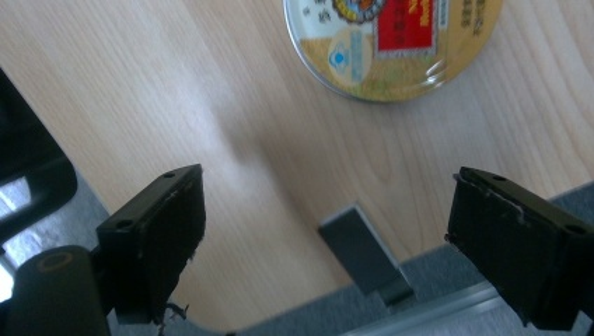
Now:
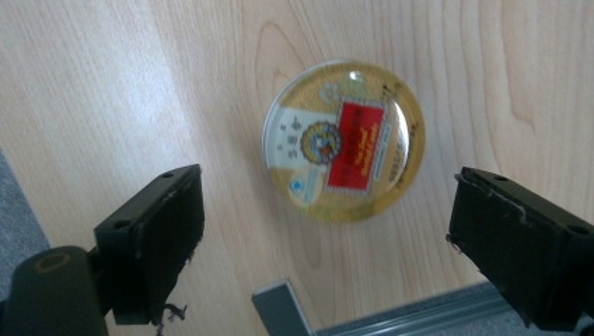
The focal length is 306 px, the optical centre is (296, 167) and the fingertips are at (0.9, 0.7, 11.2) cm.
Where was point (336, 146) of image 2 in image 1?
out of view
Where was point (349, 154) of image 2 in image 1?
[399, 1]
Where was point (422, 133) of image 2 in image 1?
out of view
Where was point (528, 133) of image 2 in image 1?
out of view
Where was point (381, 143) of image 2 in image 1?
out of view
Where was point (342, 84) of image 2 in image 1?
out of view
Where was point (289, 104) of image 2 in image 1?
out of view
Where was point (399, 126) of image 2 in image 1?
out of view
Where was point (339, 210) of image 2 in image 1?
[401, 83]
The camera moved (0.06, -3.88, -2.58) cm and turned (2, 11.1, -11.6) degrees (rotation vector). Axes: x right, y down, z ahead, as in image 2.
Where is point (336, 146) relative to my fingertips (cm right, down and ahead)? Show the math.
In image 1: out of view, so can't triangulate
Depth by eye ≈ 12.8 cm
Right of the camera = (x - centre x) * depth / focal length = (336 - 296) * 12.8 / 306 = 1.7 cm
Down from the camera = (y - centre y) * depth / focal length = (146 - 167) * 12.8 / 306 = -0.9 cm
From the fingertips = (right, down, depth) - fingertips = (1.7, -0.9, 12.8) - (0.9, 0.7, 11.2) = (0.8, -1.6, 1.6) cm
Is that point where the fingertips would close? no
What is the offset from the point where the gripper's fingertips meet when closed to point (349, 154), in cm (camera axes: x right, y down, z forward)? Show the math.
In image 1: (399, 1)
Lens distortion: small
Without the rotation = (399, 1) rotated by (-2, -11.1, 11.6) degrees = (363, 39)
Disparity in y = 39 - 154 = -115 px
Pixels from centre = 39 - 167 = -128 px
Depth = (focal length * move down - pixels from centre * move ahead) / disparity = (306 * (-3.88) - (-128) * (-2.58)) / (-115) = (-1187.28 - 330.24) / (-115) = -1517.52 / (-115) = 13.2 cm
Right of the camera = (x - centre x) * depth / focal length = (349 - 296) * 13.2 / 306 = 2.3 cm
Down from the camera = (y - centre y) * depth / focal length = (154 - 167) * 13.2 / 306 = -0.6 cm
From the fingertips = (right, down, depth) - fingertips = (2.3, -0.6, 13.2) - (0.9, 0.7, 11.2) = (1.4, -1.3, 2.0) cm
Is that point where the fingertips would close? no
